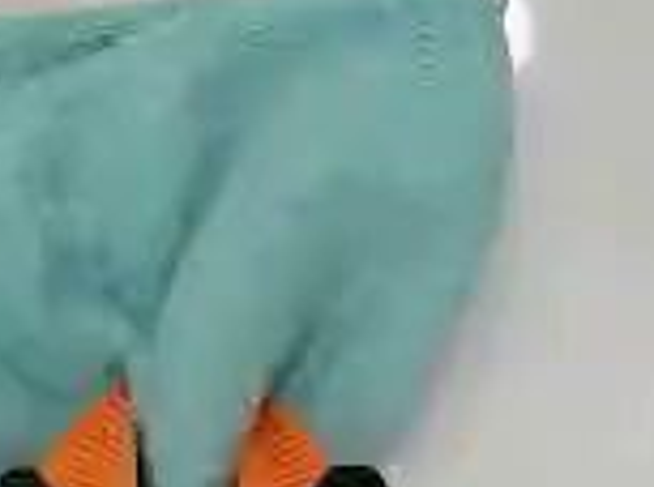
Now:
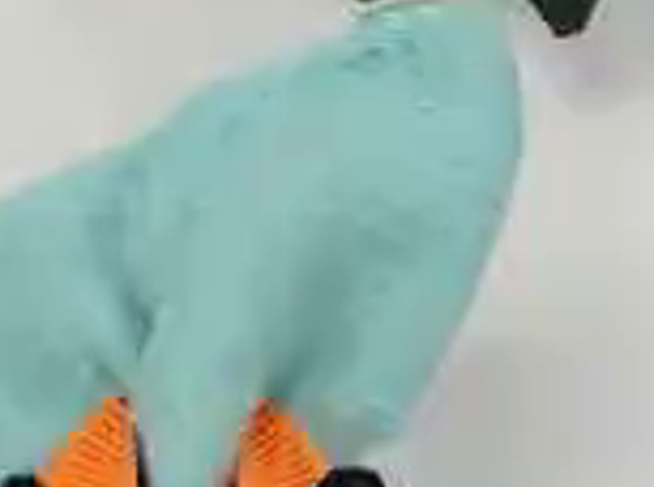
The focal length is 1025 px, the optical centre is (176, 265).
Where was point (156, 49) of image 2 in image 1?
out of view
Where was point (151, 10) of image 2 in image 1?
out of view
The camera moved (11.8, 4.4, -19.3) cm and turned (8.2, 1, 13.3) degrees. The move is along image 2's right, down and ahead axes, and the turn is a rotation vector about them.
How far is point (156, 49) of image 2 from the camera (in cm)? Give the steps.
In image 1: out of view, so can't triangulate
Depth ≈ 44.3 cm
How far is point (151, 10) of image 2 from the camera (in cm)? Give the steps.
In image 1: out of view, so can't triangulate
Depth ≈ 45.4 cm
